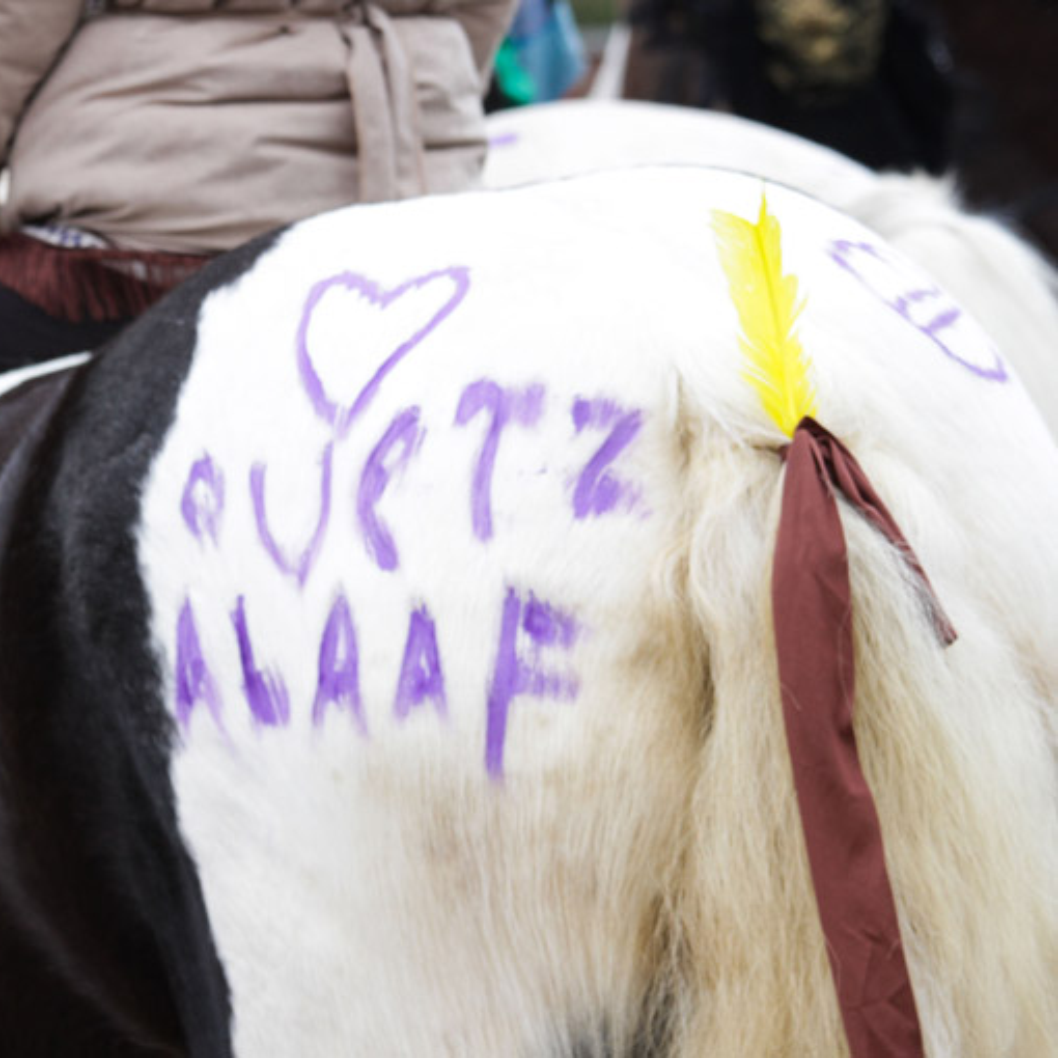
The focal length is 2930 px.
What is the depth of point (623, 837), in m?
1.690
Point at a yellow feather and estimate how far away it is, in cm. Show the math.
Location: (766, 314)
Endpoints: (741, 218), (791, 436)
Size in pixels = √((791 − 741)² + (436 − 218)²) = 224 px
Physical size ≈ 13.3 cm
Depth = focal length × physical size / size in pixels = 2930 × 13.3 / 224 = 174.0 cm
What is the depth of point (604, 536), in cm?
170.4
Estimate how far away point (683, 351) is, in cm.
173.5
